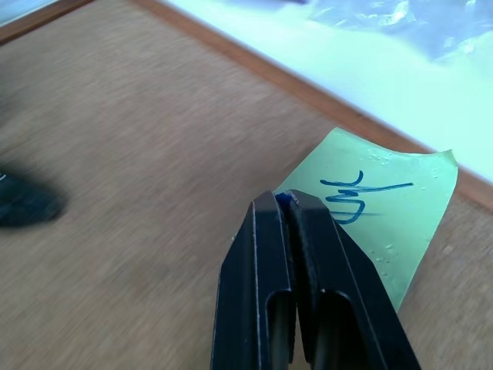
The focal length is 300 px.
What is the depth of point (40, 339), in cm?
12.9
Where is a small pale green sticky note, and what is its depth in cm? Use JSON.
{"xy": [403, 196], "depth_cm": 15.4}
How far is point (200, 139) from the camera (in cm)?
18.8
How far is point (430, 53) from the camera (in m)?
0.250
